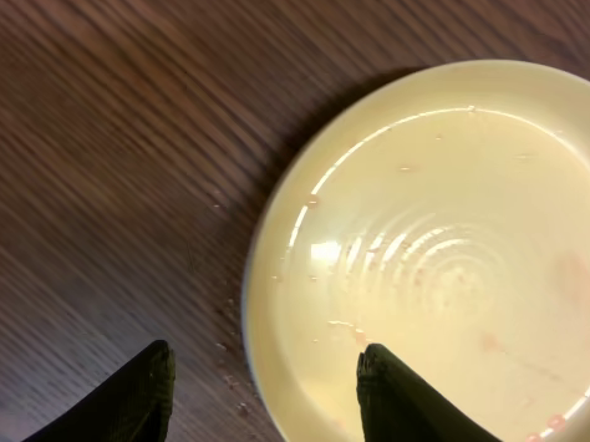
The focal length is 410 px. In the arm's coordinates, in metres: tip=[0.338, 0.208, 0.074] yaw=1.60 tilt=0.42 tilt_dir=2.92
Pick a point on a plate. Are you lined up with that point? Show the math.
Plate: pixel (458, 243)
Spot straight below the gripper: (248, 298)
Gap right in the image: about 0.097 m
Gap up in the image: about 0.018 m
Image right, in the arm's axes = (cos(yaw), sin(yaw)) = (cos(1.60), sin(1.60)) = (-0.029, 1.000)
Image up, in the arm's axes = (-sin(yaw), cos(yaw)) = (-1.000, -0.029)
Move = gap right * image right + gap up * image up = 0.097 * (-0.029, 1.000) + 0.018 * (-1.000, -0.029) = (-0.021, 0.096) m
New position = tip + move = (0.338, 0.208) + (-0.021, 0.096) = (0.317, 0.304) m
Length of the move = sqrt((-0.021)^2 + 0.096^2) = 0.098 m
Lined up (within 0.02 m)? 0.098 >= 0.02, so no
